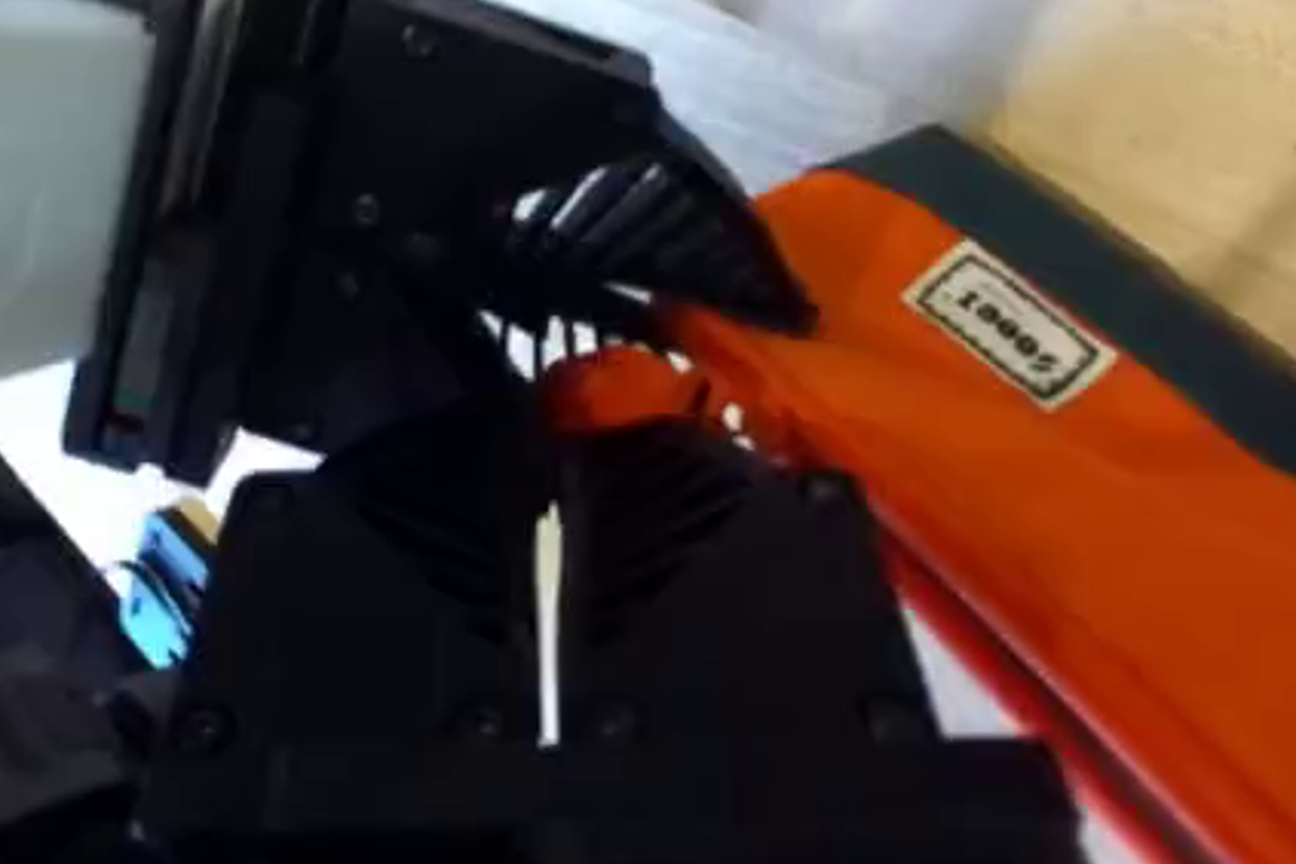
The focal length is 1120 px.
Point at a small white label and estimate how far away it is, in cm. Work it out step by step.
Pixel: (1018, 332)
Edge pixels: (932, 267), (1085, 385)
Apparent size = sqrt((1085 - 932)^2 + (385 - 267)^2) = 193 px
Actual size: about 3.7 cm
Depth = focal length * actual size / apparent size = 1120 * 3.7 / 193 = 21.5 cm
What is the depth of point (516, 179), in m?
0.19
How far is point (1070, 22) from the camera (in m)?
0.25
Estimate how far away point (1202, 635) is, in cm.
19.1
